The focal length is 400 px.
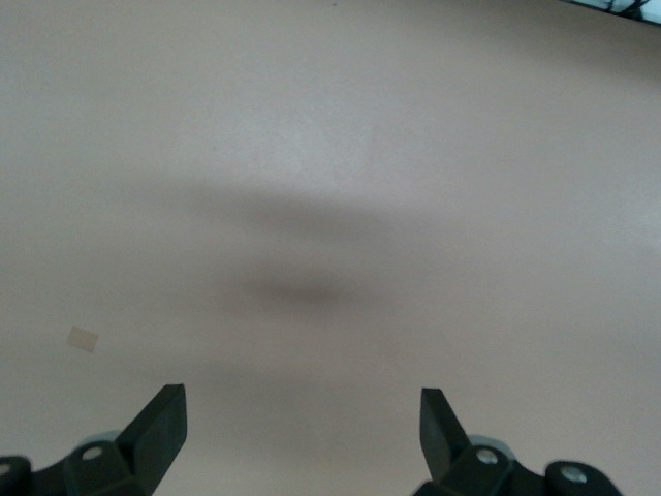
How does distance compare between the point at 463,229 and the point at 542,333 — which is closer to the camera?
the point at 463,229

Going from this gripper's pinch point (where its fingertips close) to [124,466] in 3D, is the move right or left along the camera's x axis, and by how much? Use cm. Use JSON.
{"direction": "left", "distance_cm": 4.5}

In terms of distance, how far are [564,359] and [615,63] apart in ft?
1.119

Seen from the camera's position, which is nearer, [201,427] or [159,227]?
[159,227]

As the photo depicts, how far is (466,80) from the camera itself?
42.0 centimetres

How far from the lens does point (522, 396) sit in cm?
49.3

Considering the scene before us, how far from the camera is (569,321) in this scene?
479mm

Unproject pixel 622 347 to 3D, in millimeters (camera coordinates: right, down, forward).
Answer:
(358, 121, 490)

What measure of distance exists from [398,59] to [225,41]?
176 mm

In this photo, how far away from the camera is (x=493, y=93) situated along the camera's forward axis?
424 millimetres

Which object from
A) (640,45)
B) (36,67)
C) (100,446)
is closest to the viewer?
(100,446)

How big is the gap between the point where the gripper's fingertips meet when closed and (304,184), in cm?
29.6

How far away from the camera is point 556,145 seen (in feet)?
1.439

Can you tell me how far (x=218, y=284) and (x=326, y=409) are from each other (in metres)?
0.198

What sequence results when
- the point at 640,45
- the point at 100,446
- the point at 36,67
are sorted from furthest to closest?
the point at 640,45, the point at 36,67, the point at 100,446

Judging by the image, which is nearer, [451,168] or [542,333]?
[451,168]

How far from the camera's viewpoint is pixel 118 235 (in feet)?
1.401

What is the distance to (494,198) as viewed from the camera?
1.461 feet

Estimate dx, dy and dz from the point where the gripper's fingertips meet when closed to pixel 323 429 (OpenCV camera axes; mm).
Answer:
(-1, 159, 321)

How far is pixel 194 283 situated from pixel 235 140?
16.3 cm

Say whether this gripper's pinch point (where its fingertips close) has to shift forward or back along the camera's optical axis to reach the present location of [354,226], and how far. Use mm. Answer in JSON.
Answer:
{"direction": "forward", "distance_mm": 278}

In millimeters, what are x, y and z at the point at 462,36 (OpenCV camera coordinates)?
(134, -221, 412)

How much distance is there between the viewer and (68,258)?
428 mm

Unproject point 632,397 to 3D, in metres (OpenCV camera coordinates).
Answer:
(0.381, 0.188, 0.503)

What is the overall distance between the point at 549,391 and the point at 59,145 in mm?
627

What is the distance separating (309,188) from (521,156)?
0.236 metres

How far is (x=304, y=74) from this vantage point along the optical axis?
1.343ft
